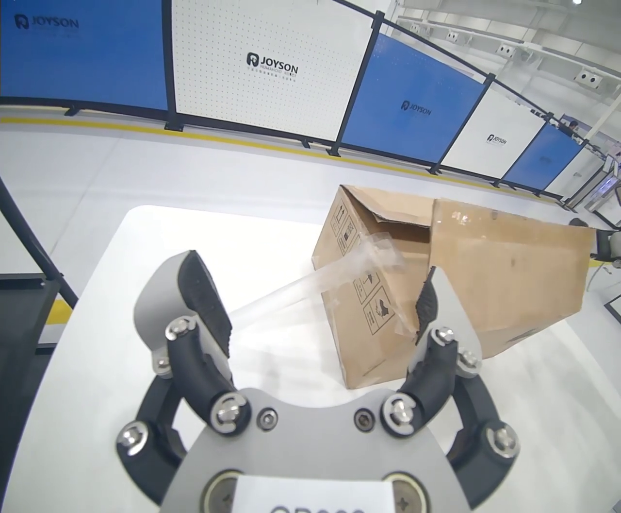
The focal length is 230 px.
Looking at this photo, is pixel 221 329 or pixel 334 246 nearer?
pixel 221 329

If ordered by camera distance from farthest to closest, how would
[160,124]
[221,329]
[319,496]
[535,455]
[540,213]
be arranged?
[540,213], [160,124], [535,455], [221,329], [319,496]

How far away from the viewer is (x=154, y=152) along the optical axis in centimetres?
162.1

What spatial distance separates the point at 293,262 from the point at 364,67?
2235 mm

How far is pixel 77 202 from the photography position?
1.129 meters

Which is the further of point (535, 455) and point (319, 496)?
point (535, 455)

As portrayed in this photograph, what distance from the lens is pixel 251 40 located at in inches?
63.89

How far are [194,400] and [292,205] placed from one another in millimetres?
1581

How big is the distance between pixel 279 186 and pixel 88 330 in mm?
1586

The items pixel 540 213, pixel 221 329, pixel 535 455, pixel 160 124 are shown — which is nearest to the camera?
pixel 221 329

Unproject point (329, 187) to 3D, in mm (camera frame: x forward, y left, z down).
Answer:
(1893, -126, -567)

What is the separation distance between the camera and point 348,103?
209.6 cm

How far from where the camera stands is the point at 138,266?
341 millimetres

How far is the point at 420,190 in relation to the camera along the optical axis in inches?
91.26

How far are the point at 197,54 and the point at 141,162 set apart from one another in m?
0.912

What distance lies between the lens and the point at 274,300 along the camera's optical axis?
270 millimetres

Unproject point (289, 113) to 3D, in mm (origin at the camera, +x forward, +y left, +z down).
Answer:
(2050, 222, -1287)

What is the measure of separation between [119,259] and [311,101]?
2186 millimetres

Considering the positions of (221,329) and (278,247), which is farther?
(278,247)

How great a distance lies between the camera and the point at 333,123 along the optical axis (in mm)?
2206

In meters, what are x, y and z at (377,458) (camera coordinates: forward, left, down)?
(0.051, -0.014, 0.047)

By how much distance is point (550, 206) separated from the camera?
342.9 cm

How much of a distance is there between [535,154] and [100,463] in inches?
180.17
